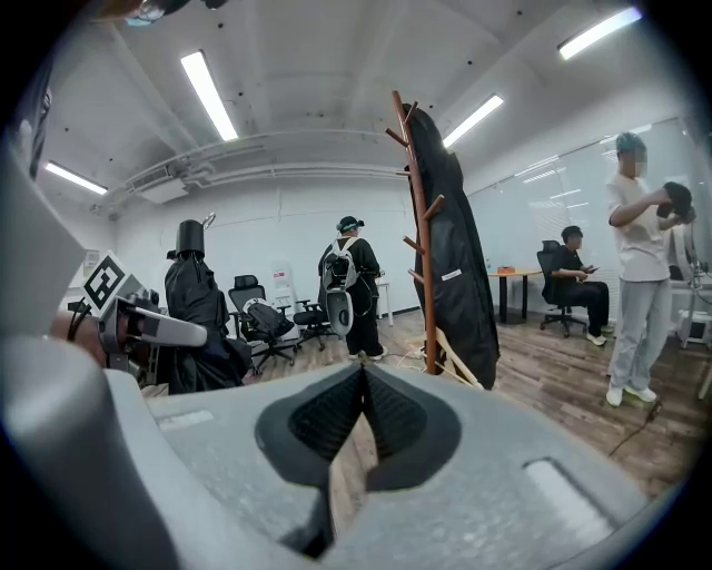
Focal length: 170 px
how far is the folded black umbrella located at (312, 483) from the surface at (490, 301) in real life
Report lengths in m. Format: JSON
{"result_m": null}
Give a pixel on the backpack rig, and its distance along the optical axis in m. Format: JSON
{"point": [348, 277], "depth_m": 1.61}
